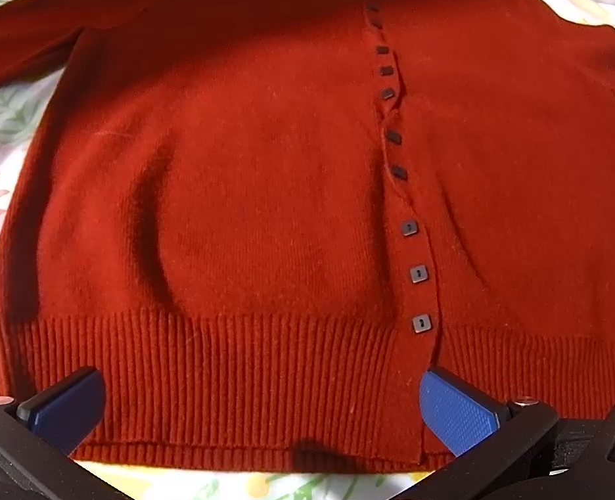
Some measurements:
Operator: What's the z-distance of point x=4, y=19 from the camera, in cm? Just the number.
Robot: 33.5
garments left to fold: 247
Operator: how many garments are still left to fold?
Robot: 247 garments
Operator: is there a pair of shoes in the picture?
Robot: no, there aren't any shoes in view.
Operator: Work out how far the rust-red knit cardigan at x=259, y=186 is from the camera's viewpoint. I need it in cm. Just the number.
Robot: 28.1
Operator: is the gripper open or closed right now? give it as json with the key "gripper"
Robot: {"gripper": "open"}
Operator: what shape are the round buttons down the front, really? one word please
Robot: square
